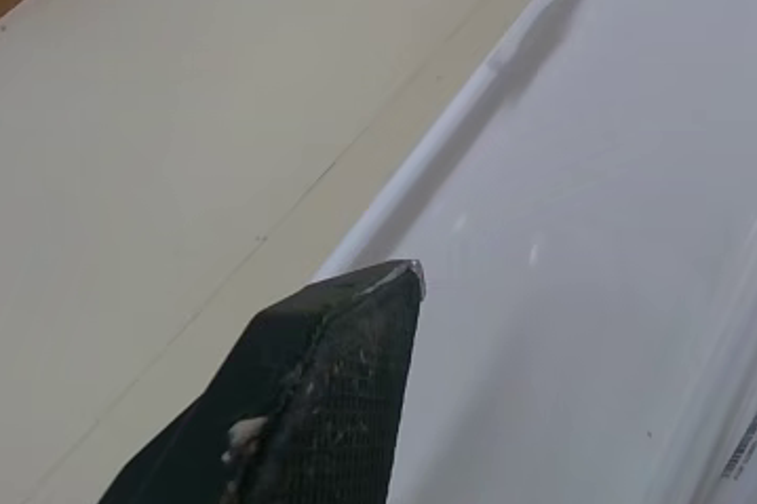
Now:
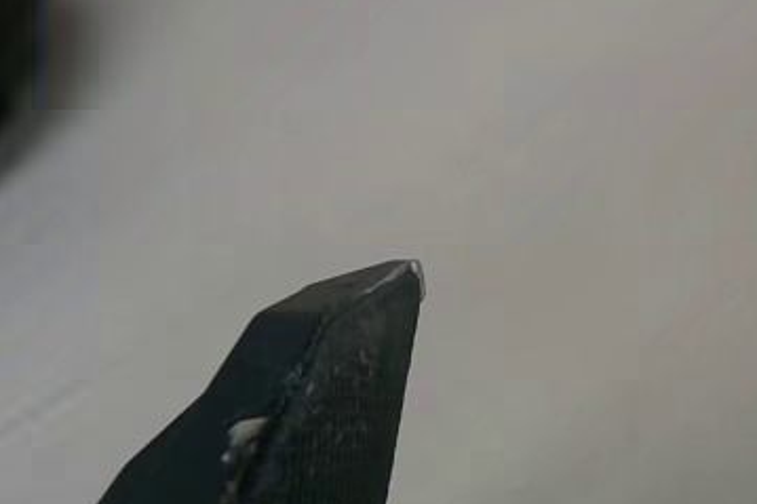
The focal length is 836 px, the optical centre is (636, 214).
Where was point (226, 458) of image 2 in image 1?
on the gripper
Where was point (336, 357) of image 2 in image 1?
on the gripper
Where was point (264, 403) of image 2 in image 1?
on the gripper
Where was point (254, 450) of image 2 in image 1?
on the gripper
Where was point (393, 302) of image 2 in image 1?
on the gripper
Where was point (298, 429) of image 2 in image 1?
on the gripper
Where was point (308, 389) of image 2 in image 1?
on the gripper
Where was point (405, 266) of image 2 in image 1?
on the gripper
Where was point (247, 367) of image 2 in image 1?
on the gripper
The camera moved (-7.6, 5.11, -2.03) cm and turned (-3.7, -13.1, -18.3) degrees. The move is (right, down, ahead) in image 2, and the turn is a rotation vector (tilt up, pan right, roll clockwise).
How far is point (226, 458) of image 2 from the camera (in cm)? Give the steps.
Match in image 1: it moves with the camera, so can't triangulate
Depth by eye ~ 6.1 cm
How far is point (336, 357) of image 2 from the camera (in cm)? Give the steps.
Match in image 1: it moves with the camera, so can't triangulate
Depth by eye ~ 7.5 cm
